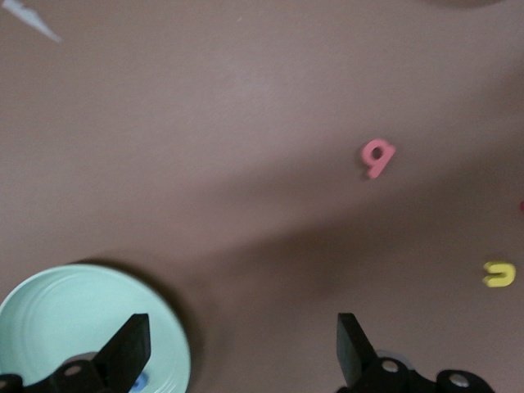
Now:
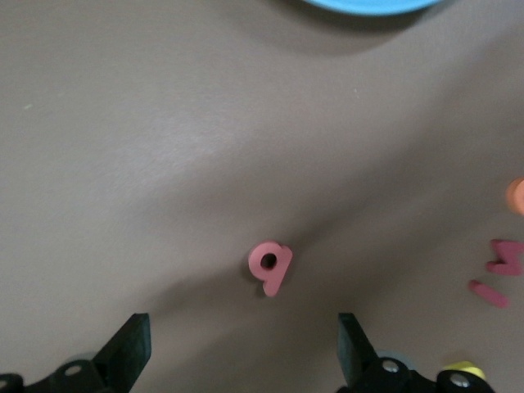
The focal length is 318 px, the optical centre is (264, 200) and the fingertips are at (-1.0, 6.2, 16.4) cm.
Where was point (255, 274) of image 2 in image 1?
[365, 161]
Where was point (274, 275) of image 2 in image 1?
[378, 164]
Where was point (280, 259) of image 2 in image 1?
[385, 153]
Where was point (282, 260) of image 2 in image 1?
[386, 154]
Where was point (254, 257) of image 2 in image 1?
[368, 147]
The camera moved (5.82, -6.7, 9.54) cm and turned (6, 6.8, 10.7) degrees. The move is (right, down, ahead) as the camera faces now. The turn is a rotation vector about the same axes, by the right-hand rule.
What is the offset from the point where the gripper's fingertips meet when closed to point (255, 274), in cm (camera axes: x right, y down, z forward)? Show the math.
Match in image 1: (365, 161)
Lens distortion: small
Without the rotation = (365, 161) rotated by (-6, -6.8, -10.7) degrees = (319, 181)
Shift in y = 181 - 274 = -93 px
Pixels from centre = 181 - 200 = -19 px
Depth = (focal length * move down - pixels from centre * move ahead) / shift = (318 * (-6.7) - (-19) * 9.54) / (-93) = (-2130.6 - (-181.26)) / (-93) = -1949.34 / (-93) = 21.0 cm
Right of the camera = (x - centre x) * depth / focal length = (255 - 264) * 21.0 / 318 = -0.6 cm
Down from the camera = (y - centre y) * depth / focal length = (274 - 200) * 21.0 / 318 = 4.9 cm
From the fingertips = (right, down, depth) - fingertips = (-0.6, 4.9, 21.0) - (-1.0, 6.2, 16.4) = (0.4, -1.3, 4.6) cm
Between the fingers? no
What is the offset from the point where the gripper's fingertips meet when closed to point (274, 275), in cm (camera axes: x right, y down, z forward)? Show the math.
Match in image 1: (378, 164)
Lens distortion: small
Without the rotation = (378, 164) rotated by (-6, -6.8, -10.7) degrees = (331, 182)
Shift in y = 182 - 275 = -93 px
Pixels from centre = 182 - 200 = -18 px
Depth = (focal length * move down - pixels from centre * move ahead) / shift = (318 * (-6.7) - (-18) * 9.54) / (-93) = (-2130.6 - (-171.72)) / (-93) = -1958.88 / (-93) = 21.1 cm
Right of the camera = (x - centre x) * depth / focal length = (274 - 264) * 21.1 / 318 = 0.7 cm
Down from the camera = (y - centre y) * depth / focal length = (275 - 200) * 21.1 / 318 = 5.0 cm
From the fingertips = (right, down, depth) - fingertips = (0.7, 5.0, 21.1) - (-1.0, 6.2, 16.4) = (1.7, -1.2, 4.7) cm
Between the fingers? no
